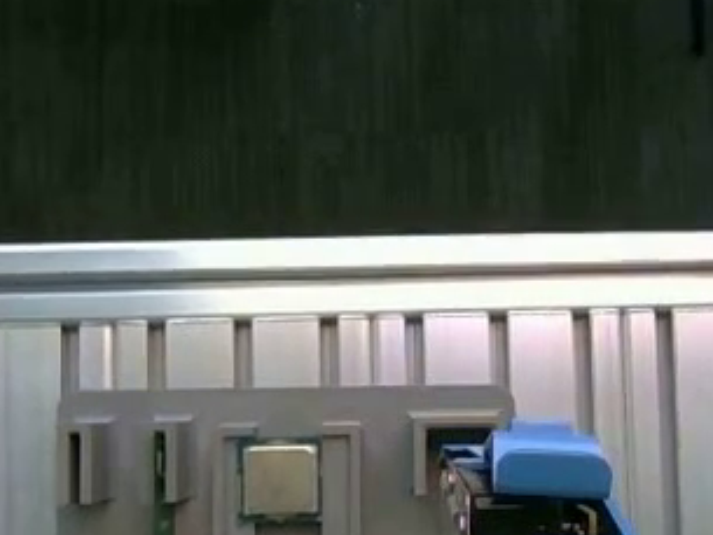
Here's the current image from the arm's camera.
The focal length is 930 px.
Tell me how far it is between the spot at pixel (29, 283) and the spot at pixel (508, 498). Use centimetres. Answer in JSON.

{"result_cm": 36}

Tell me how far it is between the spot at pixel (160, 101) and the spot at pixel (15, 223). Use centimetres. Answer in JSON.

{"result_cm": 25}

Tell me how far it is between the spot at pixel (347, 103) and the spot at pixel (704, 311). Use centimetres. Answer in JSON.

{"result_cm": 91}

Tell me if the spot at pixel (508, 498) is nearer to the camera than 20 centimeters. Answer in JSON.

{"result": true}

Farther one, the spot at pixel (29, 283) or the spot at pixel (15, 223)? Answer in JSON.

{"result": "spot at pixel (15, 223)"}

Let me know the depth of the spot at pixel (347, 103). Use centimetres. Answer in JSON.

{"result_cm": 128}

